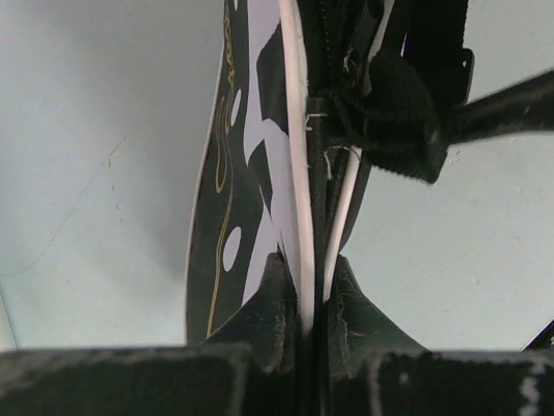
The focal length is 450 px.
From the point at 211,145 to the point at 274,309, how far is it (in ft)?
0.81

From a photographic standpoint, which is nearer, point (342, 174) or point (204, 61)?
point (342, 174)

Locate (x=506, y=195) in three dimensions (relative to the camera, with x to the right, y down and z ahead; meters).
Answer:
(0.149, -0.008, 0.273)

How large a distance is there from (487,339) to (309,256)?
0.23 metres

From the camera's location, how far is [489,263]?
10.79 inches

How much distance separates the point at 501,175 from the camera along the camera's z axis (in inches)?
10.80

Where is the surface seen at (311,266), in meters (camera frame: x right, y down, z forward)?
(0.008, 0.013, 0.096)

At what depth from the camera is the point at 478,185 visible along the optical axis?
0.912ft

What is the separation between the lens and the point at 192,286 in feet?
1.06

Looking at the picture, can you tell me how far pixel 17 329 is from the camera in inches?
14.65

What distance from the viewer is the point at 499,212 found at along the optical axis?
0.27 metres

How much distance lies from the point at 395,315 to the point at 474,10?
21.0cm

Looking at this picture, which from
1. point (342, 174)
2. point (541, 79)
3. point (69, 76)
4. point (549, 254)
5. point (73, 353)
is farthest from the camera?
point (69, 76)

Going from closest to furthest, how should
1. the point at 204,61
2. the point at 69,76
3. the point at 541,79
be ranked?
the point at 541,79, the point at 204,61, the point at 69,76

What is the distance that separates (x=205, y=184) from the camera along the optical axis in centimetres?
32.8

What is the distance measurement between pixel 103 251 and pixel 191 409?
34.5 centimetres

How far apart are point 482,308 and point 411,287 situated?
4.7 centimetres

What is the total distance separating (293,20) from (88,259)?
313 mm

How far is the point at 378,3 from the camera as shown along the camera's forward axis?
105mm

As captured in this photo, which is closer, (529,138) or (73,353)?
(73,353)

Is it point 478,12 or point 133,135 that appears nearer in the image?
point 478,12

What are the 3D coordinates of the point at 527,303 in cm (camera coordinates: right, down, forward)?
(15.9, 6.1, 26.6)

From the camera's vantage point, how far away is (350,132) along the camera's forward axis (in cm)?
9.6
